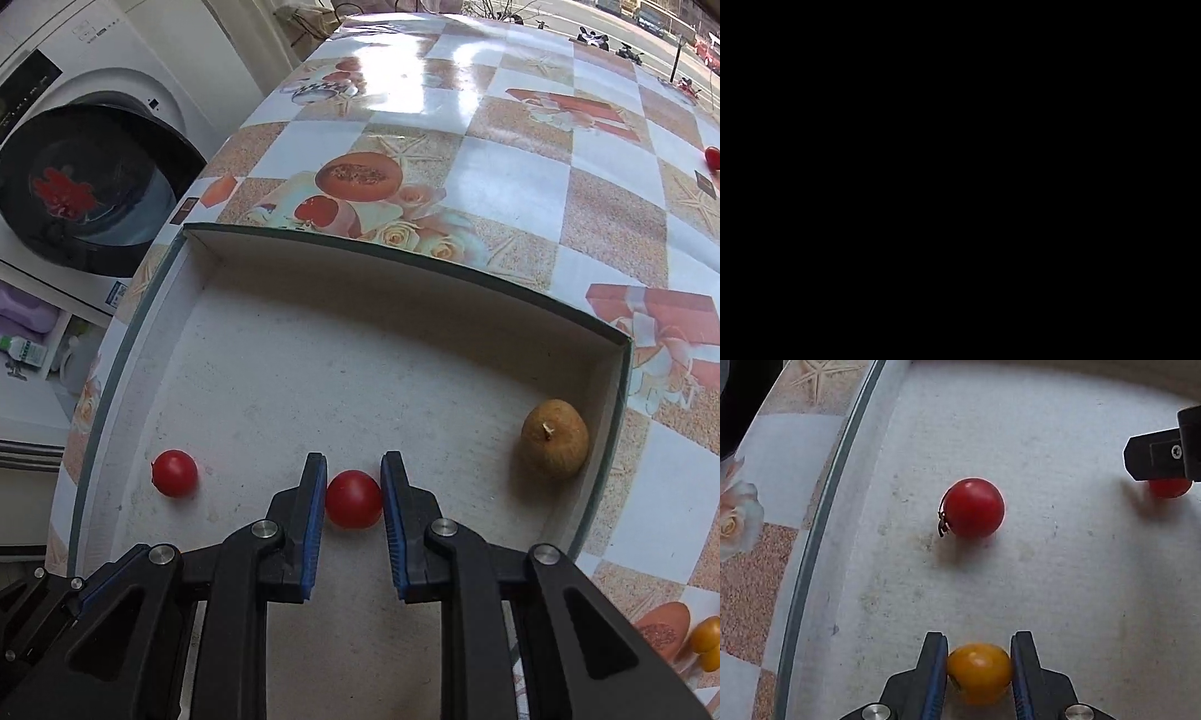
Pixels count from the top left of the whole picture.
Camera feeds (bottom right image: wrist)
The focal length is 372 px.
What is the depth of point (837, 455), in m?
0.126
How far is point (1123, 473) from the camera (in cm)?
15.9
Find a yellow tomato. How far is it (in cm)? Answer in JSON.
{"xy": [979, 673], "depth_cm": 11.3}
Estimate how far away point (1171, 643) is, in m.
0.132
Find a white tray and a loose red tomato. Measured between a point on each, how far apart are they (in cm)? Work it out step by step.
White tray: at (880, 376), depth ~ 14.6 cm
Loose red tomato: at (973, 508), depth ~ 13.1 cm
Offset across the image ~ 7.3 cm
Depth offset = 14.6 - 13.1 = 1.5 cm
Total distance = sqrt(offset across the image**2 + depth offset**2) = sqrt(7.3**2 + 1.5**2) = 7.5 cm
